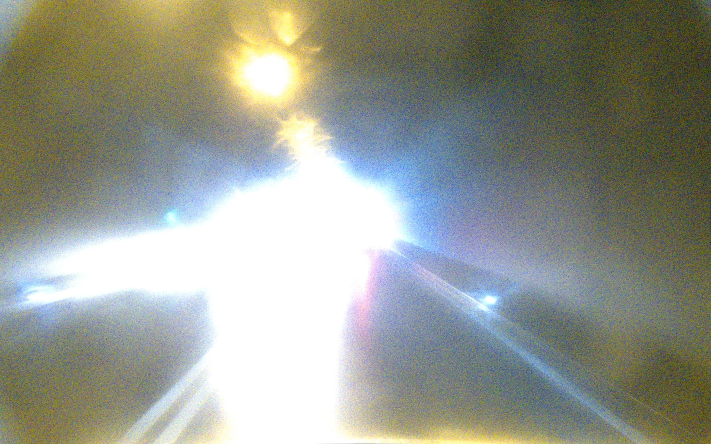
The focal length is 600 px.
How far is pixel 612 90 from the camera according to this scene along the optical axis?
27.6 ft

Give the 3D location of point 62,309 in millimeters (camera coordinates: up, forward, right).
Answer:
(-1501, 10352, -5180)

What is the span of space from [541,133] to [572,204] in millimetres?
1889

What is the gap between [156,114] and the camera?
733 inches

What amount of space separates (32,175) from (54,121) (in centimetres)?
123

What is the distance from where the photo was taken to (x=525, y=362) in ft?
22.0

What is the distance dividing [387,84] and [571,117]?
8419 millimetres

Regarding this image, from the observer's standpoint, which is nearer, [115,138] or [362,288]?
[115,138]

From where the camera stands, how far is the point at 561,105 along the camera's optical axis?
1028cm

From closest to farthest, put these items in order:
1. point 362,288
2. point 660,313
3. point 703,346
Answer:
1. point 703,346
2. point 660,313
3. point 362,288

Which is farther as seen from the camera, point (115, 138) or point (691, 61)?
point (115, 138)

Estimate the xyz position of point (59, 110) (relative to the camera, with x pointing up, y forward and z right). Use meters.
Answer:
(2.29, 13.34, -6.72)

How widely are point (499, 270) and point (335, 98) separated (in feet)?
23.5

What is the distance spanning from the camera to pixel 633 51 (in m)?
7.71

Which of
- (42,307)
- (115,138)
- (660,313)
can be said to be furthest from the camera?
(115,138)

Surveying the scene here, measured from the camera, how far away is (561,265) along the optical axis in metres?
10.5

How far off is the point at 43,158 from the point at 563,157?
427 inches

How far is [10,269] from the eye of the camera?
37.9 feet

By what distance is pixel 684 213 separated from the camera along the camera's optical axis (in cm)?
673

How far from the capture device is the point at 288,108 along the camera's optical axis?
66.5 ft

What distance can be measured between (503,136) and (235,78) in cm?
807

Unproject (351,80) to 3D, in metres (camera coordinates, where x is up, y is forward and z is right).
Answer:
(3.86, 17.63, -0.29)

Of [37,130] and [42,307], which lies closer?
[42,307]
